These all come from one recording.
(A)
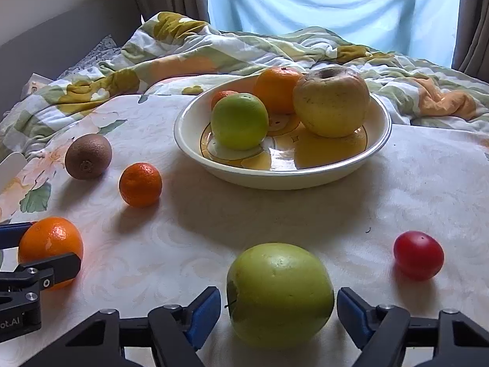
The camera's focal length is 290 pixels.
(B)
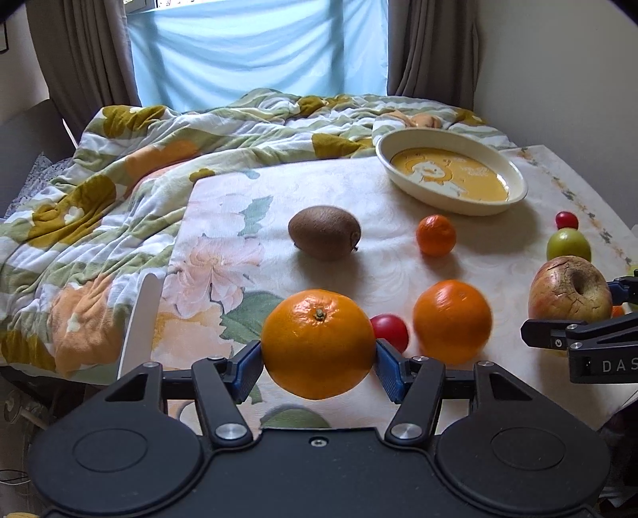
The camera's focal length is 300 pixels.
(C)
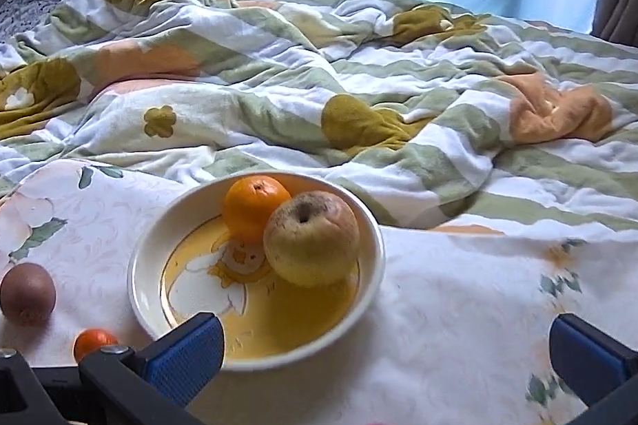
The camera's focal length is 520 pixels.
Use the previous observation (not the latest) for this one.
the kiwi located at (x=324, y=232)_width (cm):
6.0
